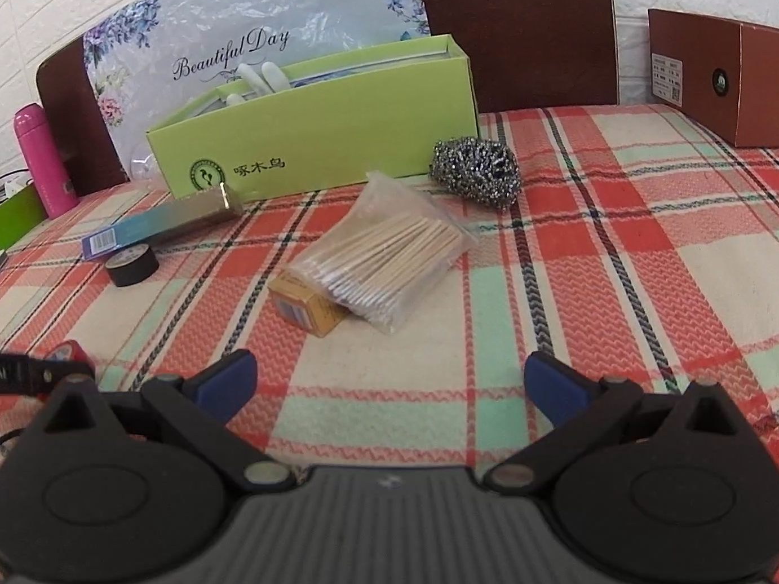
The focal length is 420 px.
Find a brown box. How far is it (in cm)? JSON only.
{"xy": [301, 304], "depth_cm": 19.0}
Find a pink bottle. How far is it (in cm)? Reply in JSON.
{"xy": [48, 166], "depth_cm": 49.4}
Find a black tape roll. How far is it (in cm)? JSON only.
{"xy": [135, 263], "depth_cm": 27.6}
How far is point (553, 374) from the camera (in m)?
0.111
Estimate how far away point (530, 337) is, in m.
0.175
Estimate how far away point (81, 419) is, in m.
0.068
